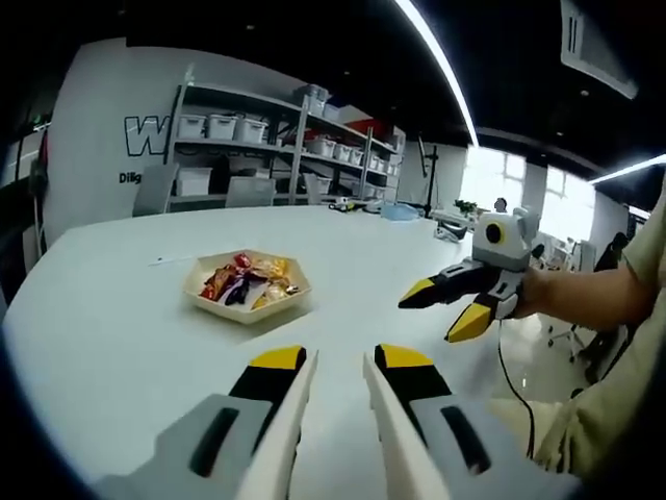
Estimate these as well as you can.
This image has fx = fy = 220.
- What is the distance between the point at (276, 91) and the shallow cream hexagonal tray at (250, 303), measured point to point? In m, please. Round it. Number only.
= 3.30
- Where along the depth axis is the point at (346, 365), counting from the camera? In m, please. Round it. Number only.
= 0.22
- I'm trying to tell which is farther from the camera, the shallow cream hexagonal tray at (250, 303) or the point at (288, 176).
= point at (288, 176)
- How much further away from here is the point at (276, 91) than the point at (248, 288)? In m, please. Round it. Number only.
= 2.17
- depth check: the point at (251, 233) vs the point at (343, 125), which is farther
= point at (343, 125)
